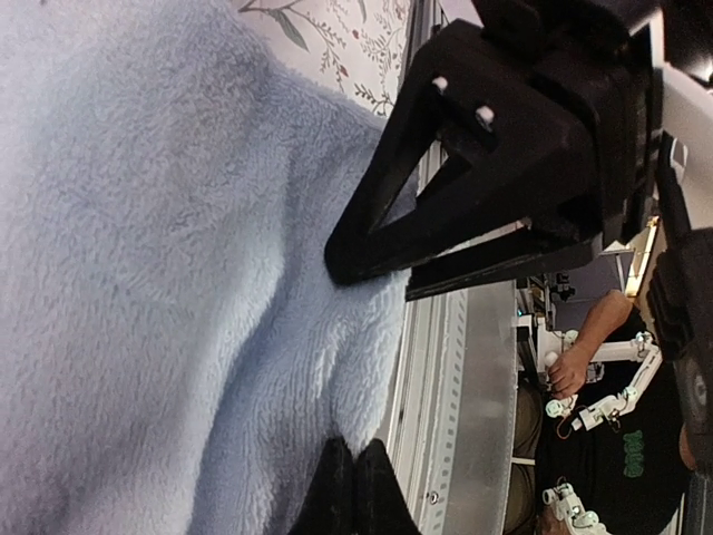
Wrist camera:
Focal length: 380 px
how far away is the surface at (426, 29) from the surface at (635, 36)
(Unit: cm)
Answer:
38.9 centimeters
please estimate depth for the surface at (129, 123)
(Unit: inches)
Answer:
2.9 inches
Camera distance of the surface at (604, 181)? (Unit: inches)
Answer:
3.1 inches
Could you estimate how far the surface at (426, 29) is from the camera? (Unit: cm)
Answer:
37.4 centimeters
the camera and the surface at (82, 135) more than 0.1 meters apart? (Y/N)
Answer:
N
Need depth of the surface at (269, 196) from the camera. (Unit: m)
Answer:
0.113 meters
